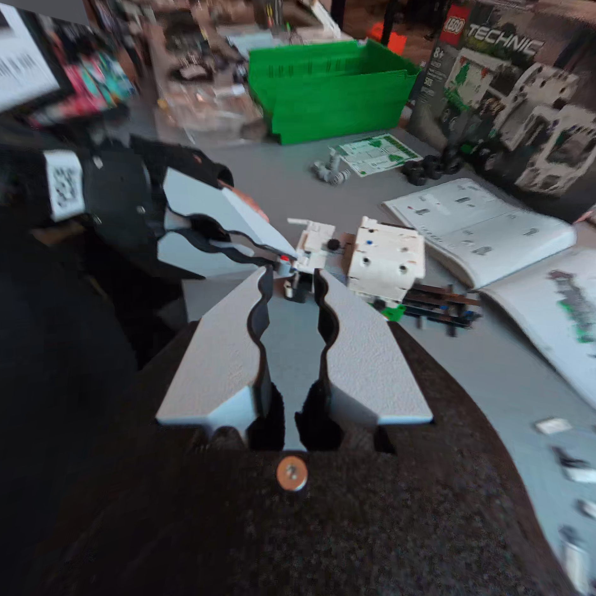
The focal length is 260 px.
Kindly provide the distance between the surface at 115,342 and the surface at 489,583. Give it in meters. Just the number.
0.333
What's the camera's distance to the surface at 325,3? Give it in meters. Just the number.
3.423
How far is the surface at 62,237 away from the surface at 428,186? Give it in meters. Just the number.
0.616
How far apart, point to point, are the surface at 325,3 and the surface at 418,302? Give it in meters. Just the number.
5.049
